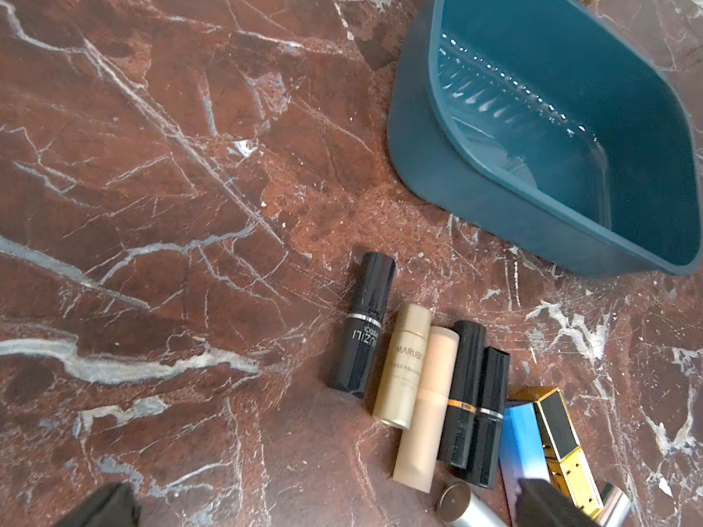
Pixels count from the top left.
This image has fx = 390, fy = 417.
Query: Sorting detections by x descending, would the dark teal storage box at (541, 129) come before or after an object sitting exactly at the image centre?
Result: before
Query: Turning the camera which way, right or left, would fail to move the dark teal storage box at (541, 129) toward the centre of the frame?
Result: left
